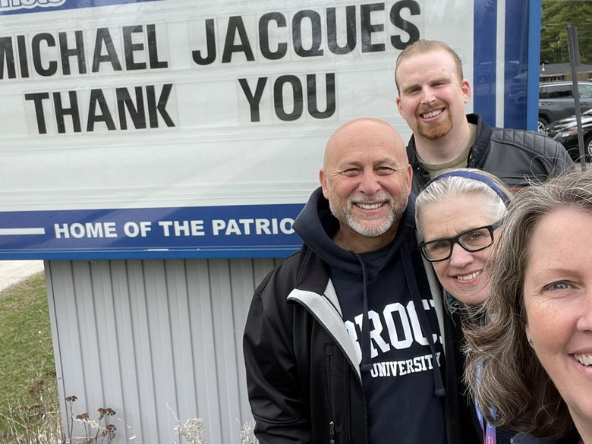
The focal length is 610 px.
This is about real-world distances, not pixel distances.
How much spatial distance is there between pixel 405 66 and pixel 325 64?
1.78ft

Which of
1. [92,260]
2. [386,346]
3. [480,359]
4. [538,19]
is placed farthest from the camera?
[92,260]

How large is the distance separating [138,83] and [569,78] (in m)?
33.1

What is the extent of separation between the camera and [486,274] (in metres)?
1.57

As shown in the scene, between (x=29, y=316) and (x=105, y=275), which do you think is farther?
(x=29, y=316)

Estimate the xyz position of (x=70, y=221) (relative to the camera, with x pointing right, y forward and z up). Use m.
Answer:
(-1.07, 2.80, 0.00)

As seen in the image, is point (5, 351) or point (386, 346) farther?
point (5, 351)

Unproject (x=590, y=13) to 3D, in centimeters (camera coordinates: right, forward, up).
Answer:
(1841, 3938, 1315)

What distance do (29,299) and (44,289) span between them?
39 centimetres

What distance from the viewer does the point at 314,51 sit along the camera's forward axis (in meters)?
2.55

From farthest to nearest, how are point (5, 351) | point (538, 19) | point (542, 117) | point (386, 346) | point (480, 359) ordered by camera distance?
point (542, 117) → point (5, 351) → point (538, 19) → point (386, 346) → point (480, 359)

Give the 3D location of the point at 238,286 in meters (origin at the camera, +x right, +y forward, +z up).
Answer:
(-0.28, 2.93, -0.31)

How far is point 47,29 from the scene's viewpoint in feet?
8.70

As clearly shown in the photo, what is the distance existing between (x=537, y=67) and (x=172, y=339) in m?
2.04

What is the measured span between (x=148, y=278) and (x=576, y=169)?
2.20 metres

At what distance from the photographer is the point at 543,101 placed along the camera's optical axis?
17029 millimetres

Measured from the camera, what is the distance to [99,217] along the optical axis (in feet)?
9.14

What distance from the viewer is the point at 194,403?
3.06 m

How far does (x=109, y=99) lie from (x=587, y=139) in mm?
12382

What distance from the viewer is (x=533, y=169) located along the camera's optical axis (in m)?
2.13

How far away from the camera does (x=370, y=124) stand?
72.2 inches

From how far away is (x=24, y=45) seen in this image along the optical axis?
2.68 meters

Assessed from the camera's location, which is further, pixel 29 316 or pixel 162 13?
pixel 29 316
